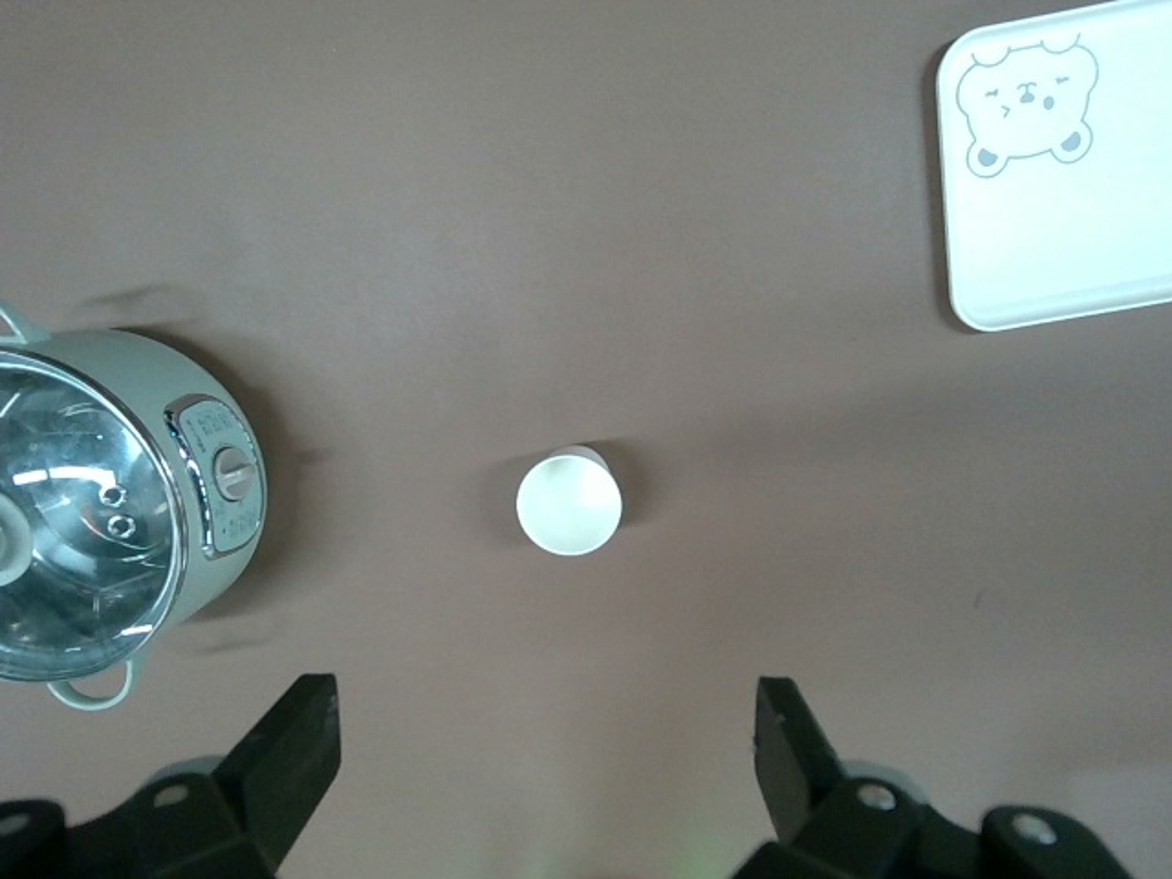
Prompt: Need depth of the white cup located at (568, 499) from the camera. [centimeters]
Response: Looks like 52.1 cm.

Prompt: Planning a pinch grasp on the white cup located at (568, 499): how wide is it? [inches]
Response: The white cup located at (568, 499): about 3.1 in.

